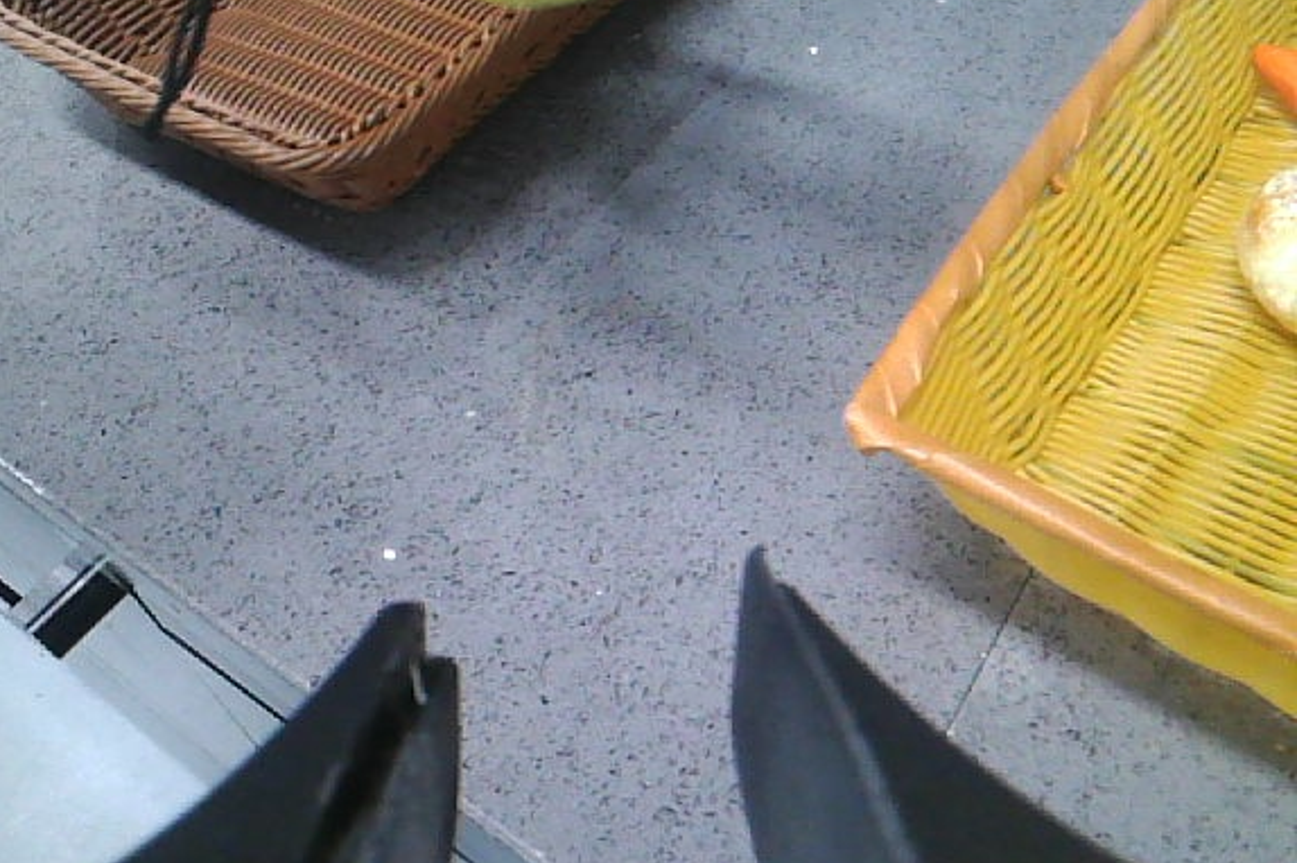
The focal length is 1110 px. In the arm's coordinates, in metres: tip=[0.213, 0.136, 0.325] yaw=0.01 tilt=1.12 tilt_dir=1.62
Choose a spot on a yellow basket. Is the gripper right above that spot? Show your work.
Yellow basket: pixel (1117, 401)
Spot straight below the gripper: below the image
Gap right in the image ≈ 0.160 m
Gap up in the image ≈ 0.188 m
Image right, in the arm's axes = (cos(yaw), sin(yaw)) = (cos(0.01), sin(0.01)) = (1.000, 0.010)
Image up, in the arm's axes = (-sin(yaw), cos(yaw)) = (-0.010, 1.000)
Move = gap right × image right + gap up × image up = 0.160 × (1.000, 0.010) + 0.188 × (-0.010, 1.000) = (0.158, 0.190) m
New position = tip + move = (0.213, 0.136) + (0.158, 0.190) = (0.371, 0.326) m
Distance to move = √(0.158² + 0.190²) = 0.247 m
Lined up (within 0.02 m)? 0.247 ≥ 0.02, so no
